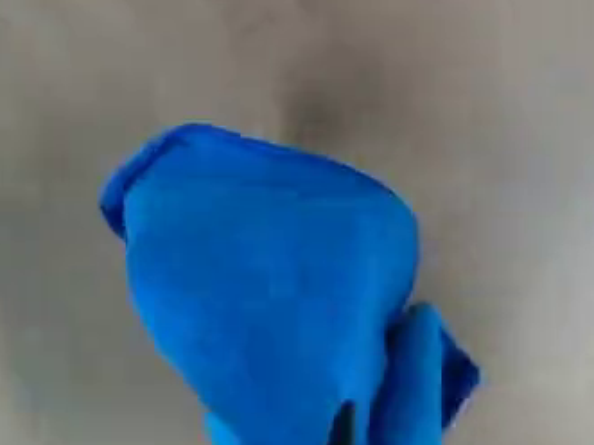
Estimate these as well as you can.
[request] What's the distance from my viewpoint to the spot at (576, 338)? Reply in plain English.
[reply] Looking through the camera, the spot at (576, 338) is about 33.6 centimeters away.
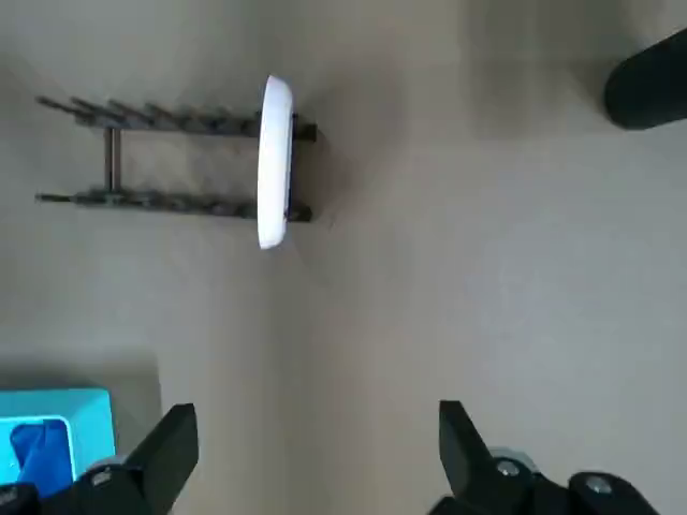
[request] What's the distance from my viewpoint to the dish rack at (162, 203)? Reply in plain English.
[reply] Looking through the camera, the dish rack at (162, 203) is about 54.5 centimeters away.
